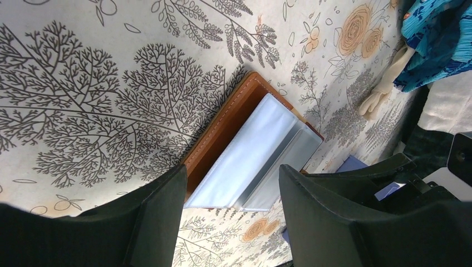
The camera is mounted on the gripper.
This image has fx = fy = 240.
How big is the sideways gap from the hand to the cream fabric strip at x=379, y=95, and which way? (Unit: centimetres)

16.3 centimetres to the right.

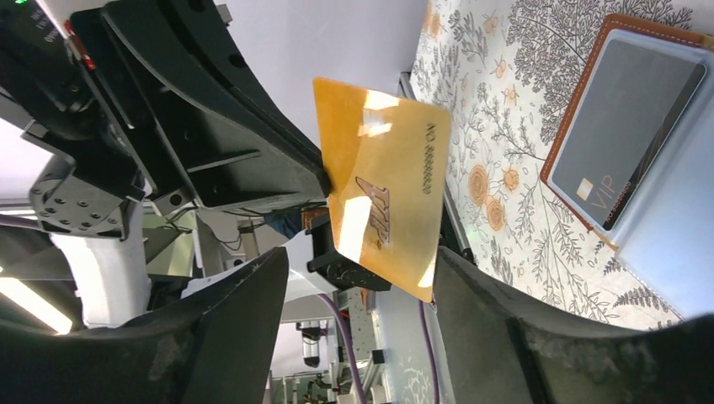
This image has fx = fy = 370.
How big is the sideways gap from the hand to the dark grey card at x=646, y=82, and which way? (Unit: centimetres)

13.3 centimetres to the right.

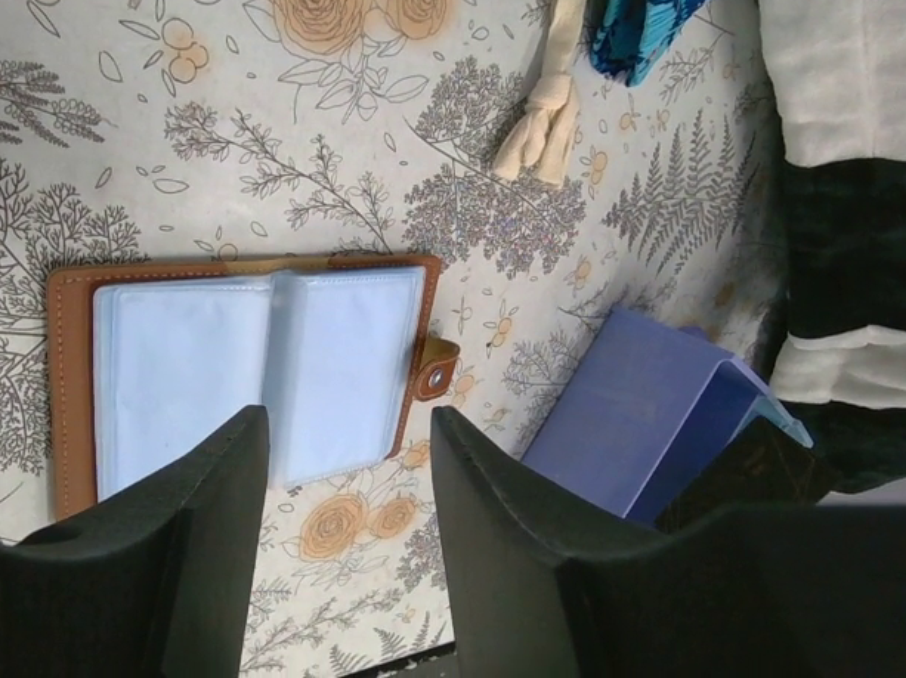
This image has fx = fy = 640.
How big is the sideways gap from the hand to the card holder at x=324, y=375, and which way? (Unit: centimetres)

1.3 centimetres to the left.

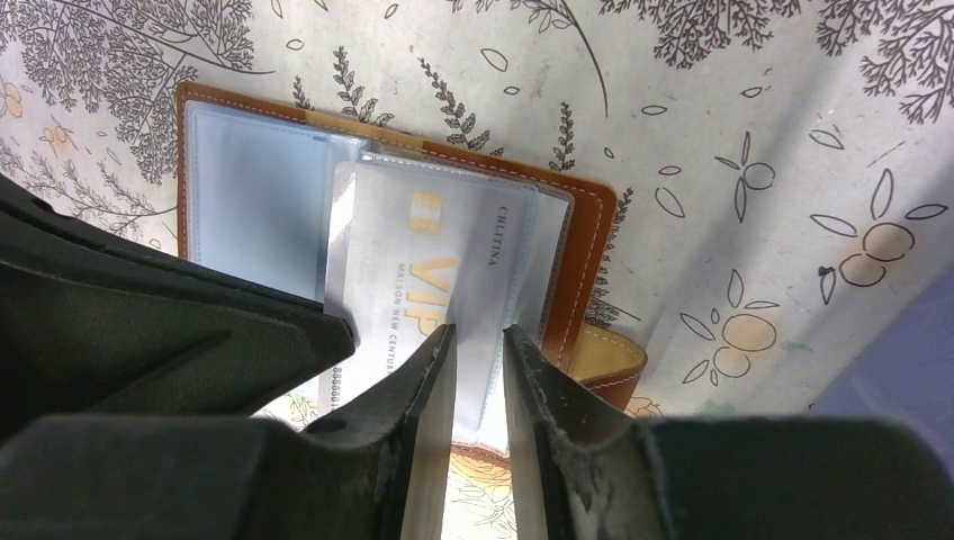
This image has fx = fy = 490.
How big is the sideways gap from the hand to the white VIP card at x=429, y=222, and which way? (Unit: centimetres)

1.4 centimetres to the left.

